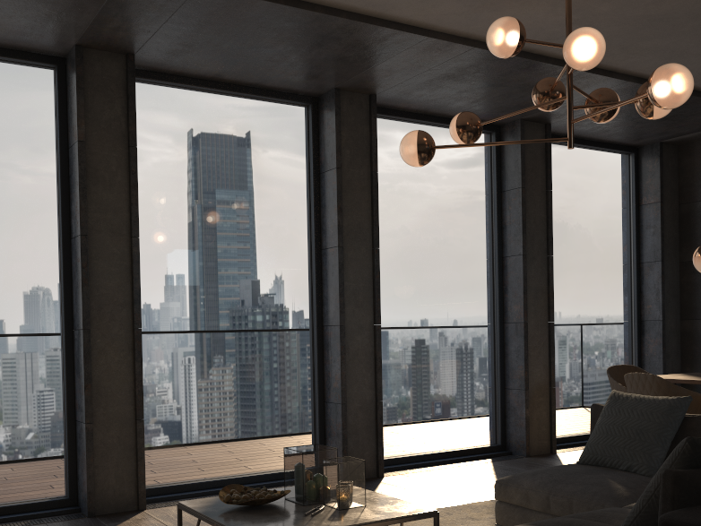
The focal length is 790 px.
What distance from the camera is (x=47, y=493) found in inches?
199

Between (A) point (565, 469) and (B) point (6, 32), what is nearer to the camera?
(A) point (565, 469)

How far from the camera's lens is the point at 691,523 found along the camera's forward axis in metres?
2.28

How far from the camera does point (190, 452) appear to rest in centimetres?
560

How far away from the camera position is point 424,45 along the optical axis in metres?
5.33

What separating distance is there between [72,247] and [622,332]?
553 cm

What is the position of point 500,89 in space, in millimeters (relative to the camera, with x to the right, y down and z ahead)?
(1161, -1334, 6312)

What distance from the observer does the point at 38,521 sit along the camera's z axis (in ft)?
15.7

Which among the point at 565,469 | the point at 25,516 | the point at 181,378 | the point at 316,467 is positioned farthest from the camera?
the point at 181,378

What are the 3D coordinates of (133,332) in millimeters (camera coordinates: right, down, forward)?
(-1437, 463, 5203)

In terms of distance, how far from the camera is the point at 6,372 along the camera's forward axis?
5015 mm

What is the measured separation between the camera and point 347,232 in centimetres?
616

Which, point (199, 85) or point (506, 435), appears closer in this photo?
point (199, 85)

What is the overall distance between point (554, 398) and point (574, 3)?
3.64 m

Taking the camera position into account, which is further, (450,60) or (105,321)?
(450,60)

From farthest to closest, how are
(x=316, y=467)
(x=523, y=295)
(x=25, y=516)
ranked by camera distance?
1. (x=523, y=295)
2. (x=25, y=516)
3. (x=316, y=467)

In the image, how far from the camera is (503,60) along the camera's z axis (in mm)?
5659

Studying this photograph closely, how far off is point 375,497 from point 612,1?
3193mm

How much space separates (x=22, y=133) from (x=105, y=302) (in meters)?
1.22

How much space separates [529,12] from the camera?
498 centimetres

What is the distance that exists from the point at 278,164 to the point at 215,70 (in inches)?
33.7

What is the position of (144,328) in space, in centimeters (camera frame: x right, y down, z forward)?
(-144, 46, 552)

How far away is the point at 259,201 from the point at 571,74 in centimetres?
271
